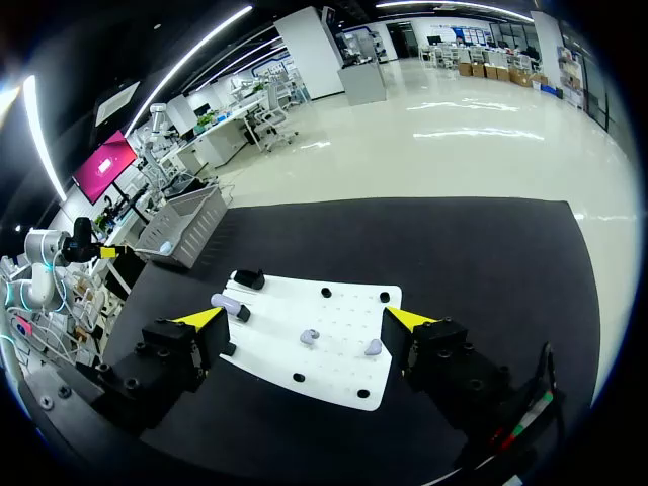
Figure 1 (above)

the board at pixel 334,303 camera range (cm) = 27.7
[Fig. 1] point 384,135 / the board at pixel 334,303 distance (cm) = 241.1
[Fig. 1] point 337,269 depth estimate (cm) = 31.7
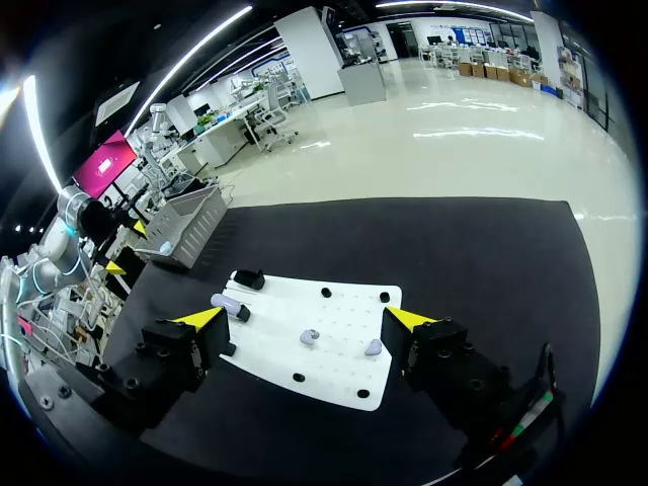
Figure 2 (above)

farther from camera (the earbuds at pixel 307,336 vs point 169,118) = point 169,118
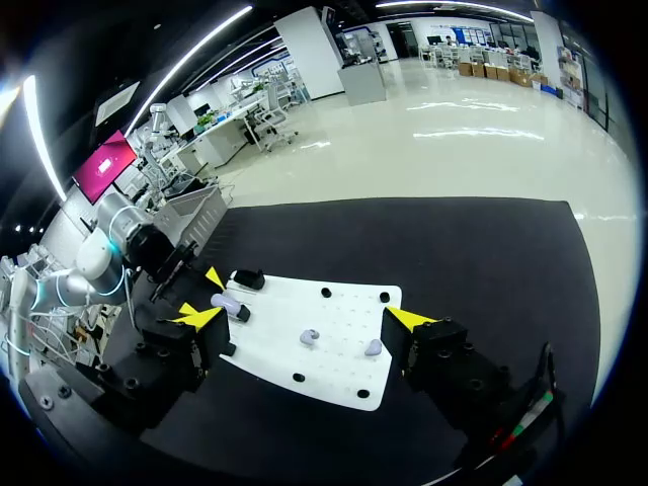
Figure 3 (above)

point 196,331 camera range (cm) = 7.6
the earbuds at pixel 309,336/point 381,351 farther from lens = earbuds at pixel 309,336
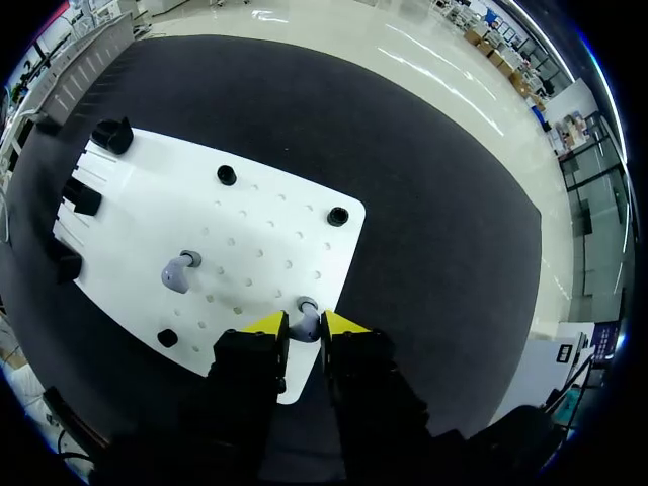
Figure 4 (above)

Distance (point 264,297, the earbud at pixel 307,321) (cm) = 3.5
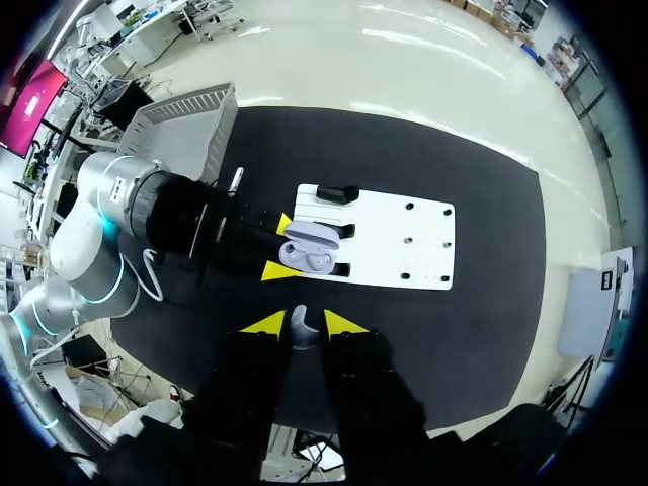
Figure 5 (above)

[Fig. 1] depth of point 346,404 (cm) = 18.1
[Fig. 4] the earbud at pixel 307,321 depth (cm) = 11.4
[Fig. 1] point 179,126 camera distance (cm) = 483.8
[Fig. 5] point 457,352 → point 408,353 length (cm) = 11.4
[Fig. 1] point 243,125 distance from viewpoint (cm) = 385.6
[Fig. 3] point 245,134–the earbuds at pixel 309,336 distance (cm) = 442.8
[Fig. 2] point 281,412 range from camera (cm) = 19.6
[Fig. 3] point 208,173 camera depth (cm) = 377.4
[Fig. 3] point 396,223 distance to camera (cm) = 32.8
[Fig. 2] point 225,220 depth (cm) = 54.4
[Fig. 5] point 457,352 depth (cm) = 29.6
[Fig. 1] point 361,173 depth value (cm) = 183.1
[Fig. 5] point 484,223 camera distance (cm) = 33.0
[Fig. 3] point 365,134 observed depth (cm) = 236.4
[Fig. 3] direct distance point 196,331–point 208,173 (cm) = 439.0
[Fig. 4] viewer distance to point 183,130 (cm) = 14.4
